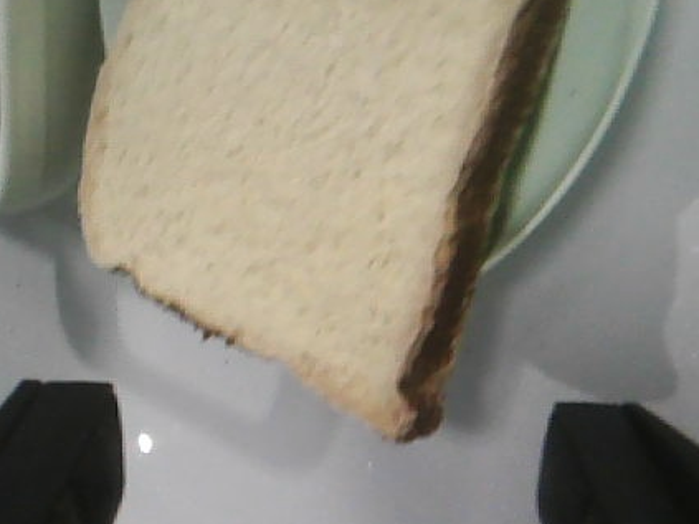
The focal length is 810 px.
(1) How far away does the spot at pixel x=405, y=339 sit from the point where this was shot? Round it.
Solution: Roughly 17 cm.
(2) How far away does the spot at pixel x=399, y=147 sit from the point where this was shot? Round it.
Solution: Roughly 18 cm.
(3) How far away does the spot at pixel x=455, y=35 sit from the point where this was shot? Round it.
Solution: Roughly 17 cm.
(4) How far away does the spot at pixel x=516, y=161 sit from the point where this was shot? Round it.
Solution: Roughly 19 cm.
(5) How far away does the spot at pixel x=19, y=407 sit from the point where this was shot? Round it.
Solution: Roughly 10 cm.
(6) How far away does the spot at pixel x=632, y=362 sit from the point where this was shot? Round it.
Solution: Roughly 18 cm.
